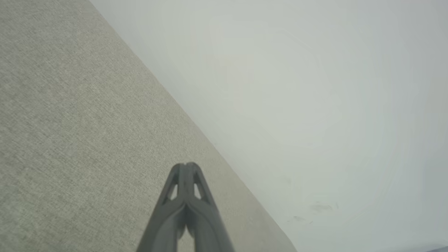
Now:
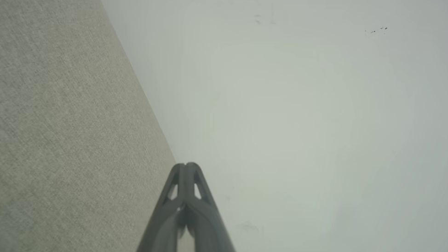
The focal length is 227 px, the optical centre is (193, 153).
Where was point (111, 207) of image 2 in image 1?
hidden
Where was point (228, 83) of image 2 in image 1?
[254, 63]
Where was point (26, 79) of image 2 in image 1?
[64, 113]
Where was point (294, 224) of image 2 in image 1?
[372, 193]
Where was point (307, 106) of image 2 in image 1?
[350, 60]
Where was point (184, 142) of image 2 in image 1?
[226, 136]
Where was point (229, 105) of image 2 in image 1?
[262, 86]
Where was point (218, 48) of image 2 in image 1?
[233, 32]
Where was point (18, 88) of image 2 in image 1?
[59, 122]
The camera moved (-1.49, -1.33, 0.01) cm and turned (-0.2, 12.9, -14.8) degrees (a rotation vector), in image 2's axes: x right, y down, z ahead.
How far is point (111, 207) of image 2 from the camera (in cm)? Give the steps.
In image 1: hidden, so can't triangulate
Depth ≈ 23.5 cm
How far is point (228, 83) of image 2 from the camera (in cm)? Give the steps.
In image 1: (254, 63)
Lens distortion: small
Without the rotation = (254, 63) rotated by (0.2, -12.9, 14.8) degrees = (222, 77)
Parallax in x = 222 - 228 = -6 px, too small to triangulate
Depth ≈ 58.3 cm
